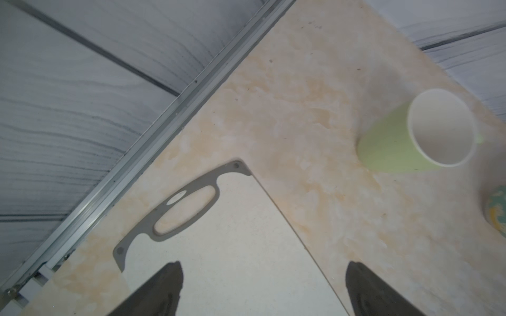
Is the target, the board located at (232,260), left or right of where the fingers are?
Left!
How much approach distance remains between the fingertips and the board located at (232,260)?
That'd be 10 cm.
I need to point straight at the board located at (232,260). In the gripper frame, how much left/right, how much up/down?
Move 3 cm left and 13 cm down.
